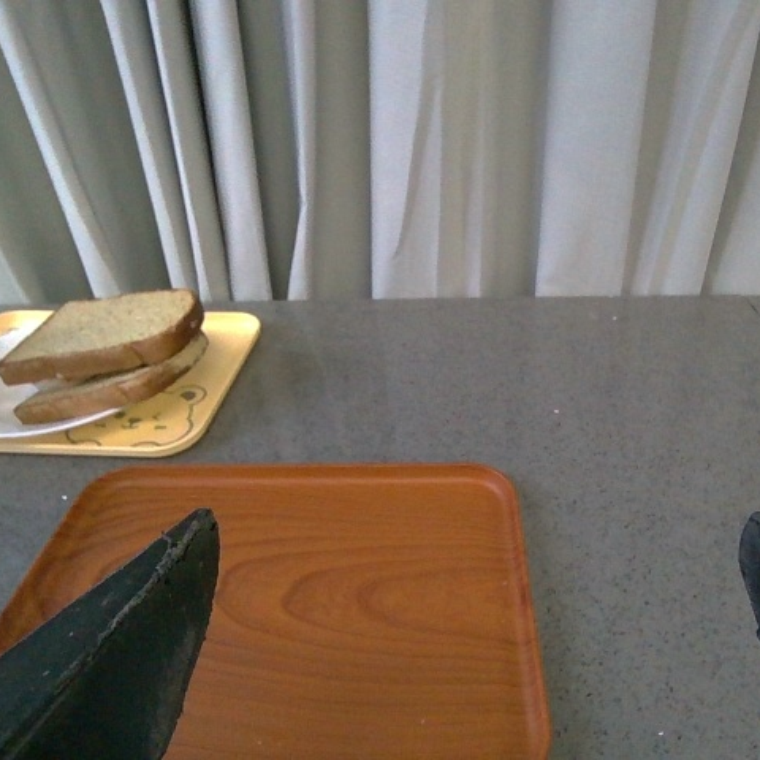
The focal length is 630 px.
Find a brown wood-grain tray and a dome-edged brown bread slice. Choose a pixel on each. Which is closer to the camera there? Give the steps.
Brown wood-grain tray: pixel (372, 632), depth ≈ 35.4 cm
Dome-edged brown bread slice: pixel (119, 333), depth ≈ 49.5 cm
Comparison: 35.4 < 49.5
Closer: brown wood-grain tray
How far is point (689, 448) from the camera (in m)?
0.48
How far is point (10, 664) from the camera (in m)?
0.07
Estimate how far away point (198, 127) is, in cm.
60.7
